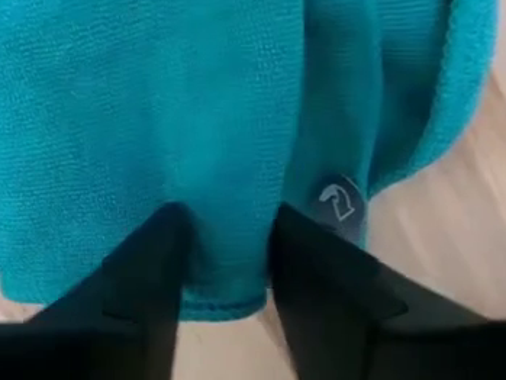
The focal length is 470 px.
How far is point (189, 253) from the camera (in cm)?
10.0
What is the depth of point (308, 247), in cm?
8.1
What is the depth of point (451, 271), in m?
0.13
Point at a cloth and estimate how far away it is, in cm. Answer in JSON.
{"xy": [212, 42], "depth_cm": 9.9}
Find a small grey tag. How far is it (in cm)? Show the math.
Location: (338, 202)
Edges: (315, 192), (364, 217)
Apparent size = sqrt((364 - 315)**2 + (217 - 192)**2) = 55 px
True size ~ 1.3 cm
Distance = focal length * true size / apparent size = 470 * 1.3 / 55 = 11.1 cm
